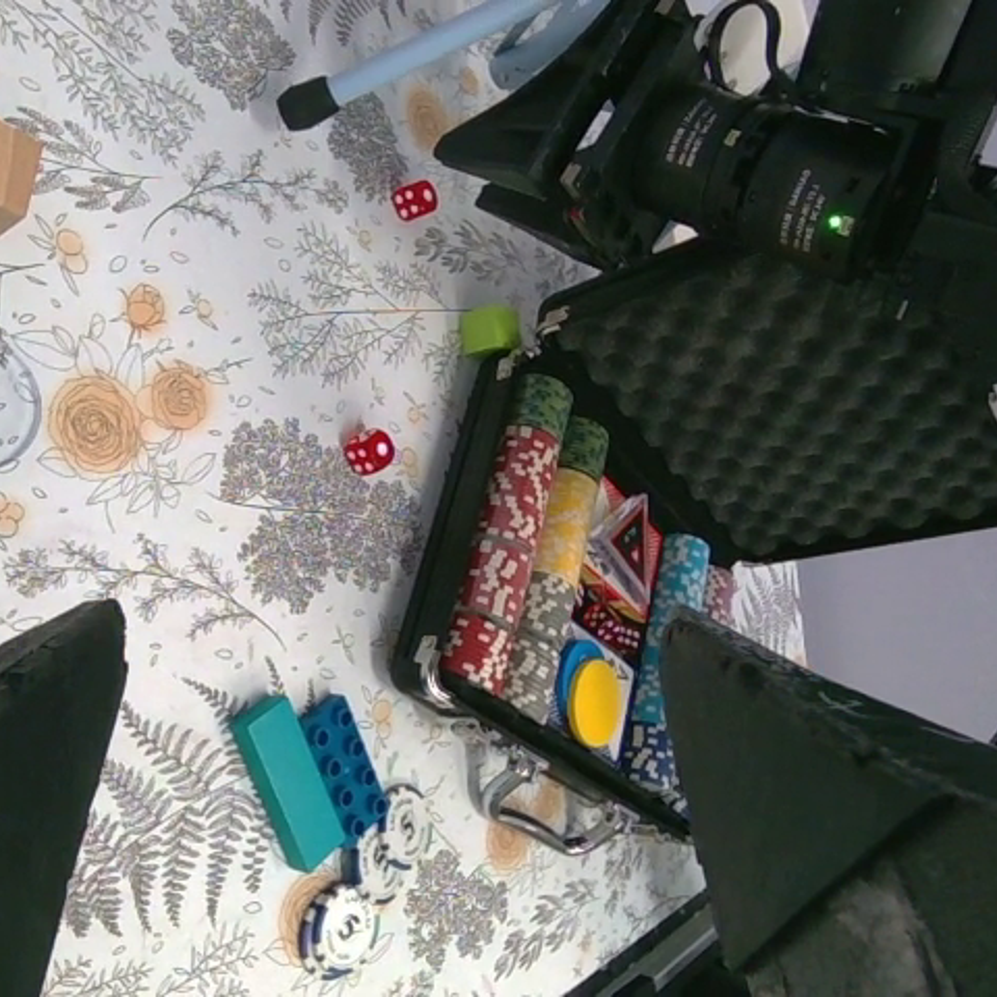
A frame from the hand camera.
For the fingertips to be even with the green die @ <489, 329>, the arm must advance 0.324 m.
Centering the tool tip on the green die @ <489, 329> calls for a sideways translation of 0.054 m right.
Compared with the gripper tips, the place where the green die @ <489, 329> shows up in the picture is higher.
